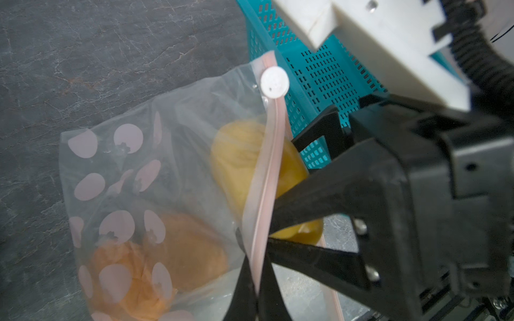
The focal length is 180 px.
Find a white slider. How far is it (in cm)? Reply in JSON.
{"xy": [274, 83], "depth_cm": 9.7}
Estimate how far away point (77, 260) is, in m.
0.194
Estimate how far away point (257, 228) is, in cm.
8.2
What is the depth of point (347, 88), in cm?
34.7
